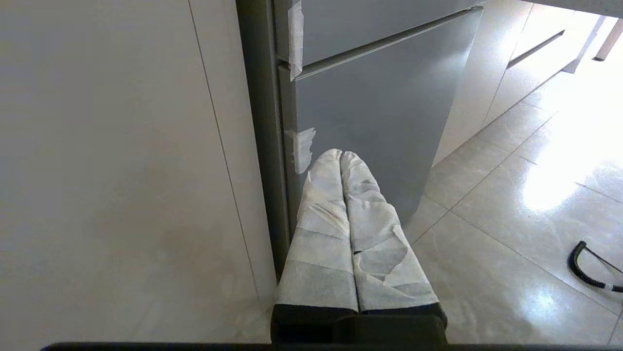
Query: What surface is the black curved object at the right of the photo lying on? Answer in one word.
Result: Floor
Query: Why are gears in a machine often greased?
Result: Grease reduces friction and wear between the moving teeth.
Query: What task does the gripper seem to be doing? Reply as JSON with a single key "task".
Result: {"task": "reaching toward the edge of a grey door, possibly to open or close it"}
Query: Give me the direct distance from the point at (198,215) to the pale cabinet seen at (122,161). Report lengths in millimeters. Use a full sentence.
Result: The distance of the point at (198,215) from the pale cabinet seen at (122,161) is about 196 mm.
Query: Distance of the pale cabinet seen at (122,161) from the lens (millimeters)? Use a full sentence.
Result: In camera coordinates, the pale cabinet seen at (122,161) has a depth of 451 mm.
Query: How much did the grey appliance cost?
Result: Can't tell from the photo.
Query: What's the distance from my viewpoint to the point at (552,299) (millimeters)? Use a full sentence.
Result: The depth of the point at (552,299) is 1051 mm.
